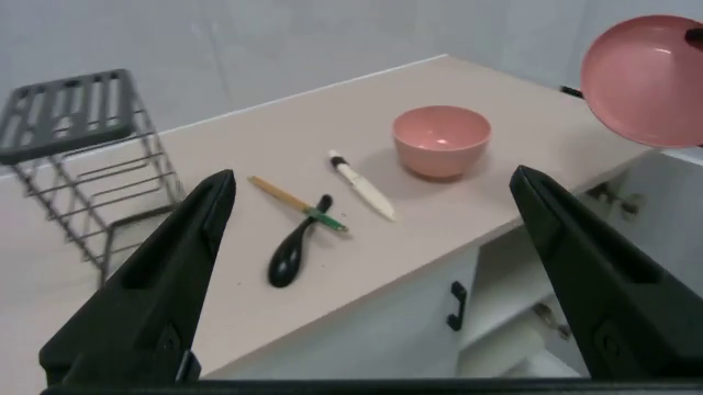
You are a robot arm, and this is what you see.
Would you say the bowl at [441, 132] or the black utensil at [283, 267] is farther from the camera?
the bowl

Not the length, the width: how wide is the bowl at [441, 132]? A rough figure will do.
13cm

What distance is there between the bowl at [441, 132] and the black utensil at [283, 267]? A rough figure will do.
35cm

